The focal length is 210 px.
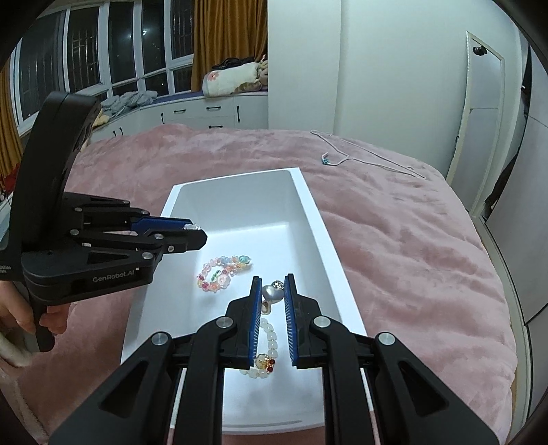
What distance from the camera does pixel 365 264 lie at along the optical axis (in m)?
0.269

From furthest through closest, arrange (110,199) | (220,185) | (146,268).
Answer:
(220,185), (110,199), (146,268)

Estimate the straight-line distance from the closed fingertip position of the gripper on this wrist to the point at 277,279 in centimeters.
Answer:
14.8

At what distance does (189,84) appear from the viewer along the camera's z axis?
185.6cm

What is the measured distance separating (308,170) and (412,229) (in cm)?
25.1

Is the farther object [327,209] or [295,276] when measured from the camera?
[327,209]

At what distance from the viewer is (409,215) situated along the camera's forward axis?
34.2 cm

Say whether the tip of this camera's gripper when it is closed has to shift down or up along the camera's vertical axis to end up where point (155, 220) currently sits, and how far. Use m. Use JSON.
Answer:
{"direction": "up", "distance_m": 0.043}

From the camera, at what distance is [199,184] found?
0.282m

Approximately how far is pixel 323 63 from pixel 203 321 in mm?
1191

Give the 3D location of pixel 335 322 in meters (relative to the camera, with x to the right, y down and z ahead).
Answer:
(0.025, 0.038, 0.075)

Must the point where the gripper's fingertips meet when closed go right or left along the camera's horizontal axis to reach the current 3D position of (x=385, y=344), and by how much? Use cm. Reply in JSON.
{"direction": "right", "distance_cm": 3.8}

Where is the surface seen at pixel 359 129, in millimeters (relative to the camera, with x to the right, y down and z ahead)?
(501, -573, 1063)

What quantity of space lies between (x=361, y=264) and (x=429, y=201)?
268 mm

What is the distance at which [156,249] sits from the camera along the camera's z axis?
0.123 m

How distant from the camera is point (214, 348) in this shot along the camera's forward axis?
0.198 feet

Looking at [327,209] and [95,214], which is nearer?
[95,214]

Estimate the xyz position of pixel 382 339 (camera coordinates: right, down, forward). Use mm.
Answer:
(40, 41, 61)

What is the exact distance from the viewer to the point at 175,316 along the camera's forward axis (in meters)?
0.197

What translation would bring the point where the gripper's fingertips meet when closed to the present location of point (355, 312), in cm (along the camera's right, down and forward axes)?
(5.7, 2.4, 0.4)

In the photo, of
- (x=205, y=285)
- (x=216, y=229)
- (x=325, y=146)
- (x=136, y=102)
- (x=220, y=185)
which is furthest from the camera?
(x=136, y=102)

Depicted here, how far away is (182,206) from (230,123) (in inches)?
58.11

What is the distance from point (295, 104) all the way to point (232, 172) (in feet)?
2.690

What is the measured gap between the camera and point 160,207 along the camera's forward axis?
0.378m

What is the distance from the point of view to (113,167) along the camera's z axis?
0.455 m

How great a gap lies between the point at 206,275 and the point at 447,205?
503mm

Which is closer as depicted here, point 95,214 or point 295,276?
point 95,214
